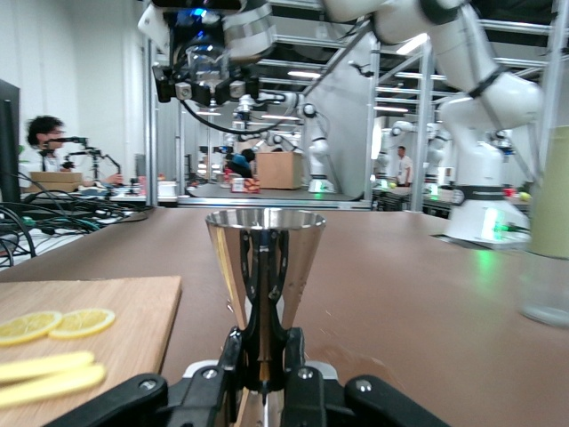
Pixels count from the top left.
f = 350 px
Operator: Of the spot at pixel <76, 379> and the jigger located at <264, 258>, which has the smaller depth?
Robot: The jigger located at <264, 258>
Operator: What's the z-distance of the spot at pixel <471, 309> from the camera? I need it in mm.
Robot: 454 millimeters
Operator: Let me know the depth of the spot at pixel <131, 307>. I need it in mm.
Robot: 379 millimeters
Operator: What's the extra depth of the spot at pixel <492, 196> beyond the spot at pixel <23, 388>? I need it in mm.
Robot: 627 millimeters
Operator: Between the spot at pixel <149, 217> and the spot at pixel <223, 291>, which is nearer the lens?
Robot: The spot at pixel <223, 291>
